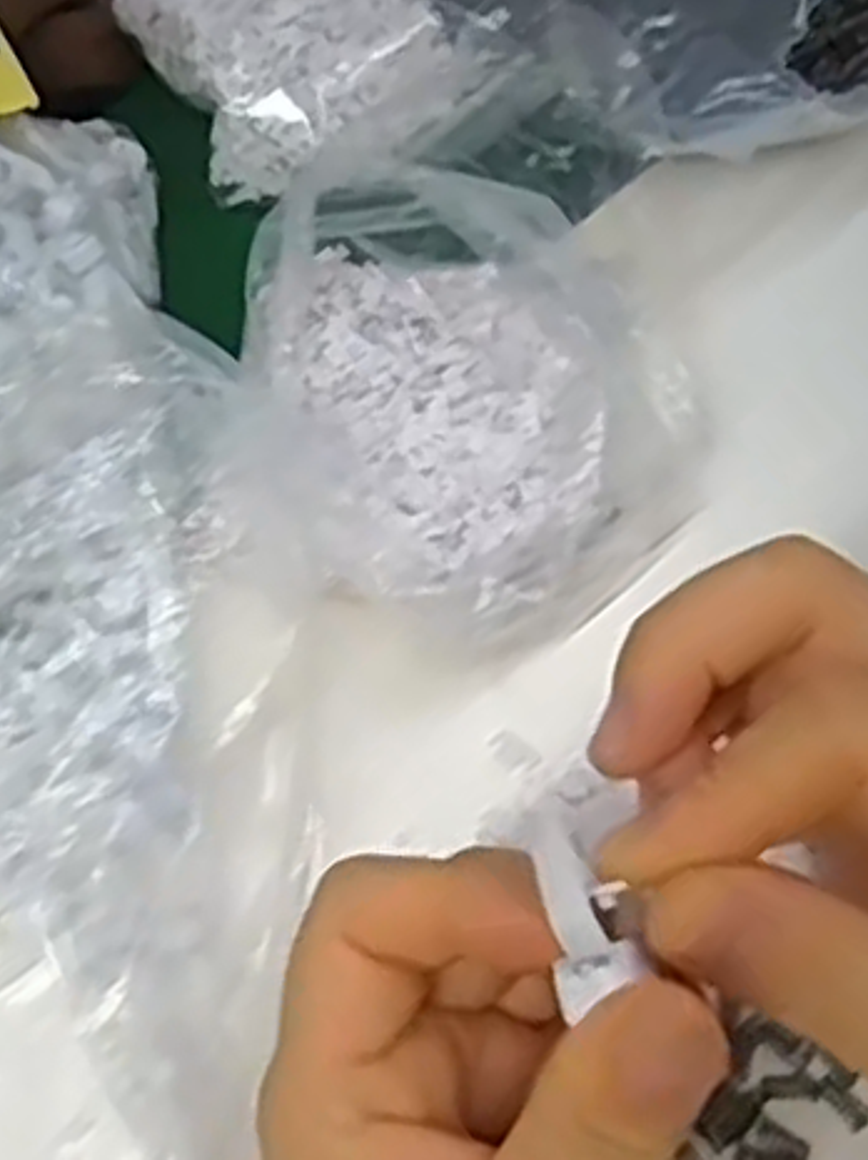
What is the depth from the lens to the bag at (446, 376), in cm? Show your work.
Edge pixels: (473, 174), (473, 644)
Physical size across the view ≈ 12.0 cm
Apparent size = 644 − 174 = 470 px
Focal length ≈ 1400 px
Distance = focal length × physical size ÷ apparent size = 1400 × 12.0 ÷ 470 = 35.7 cm
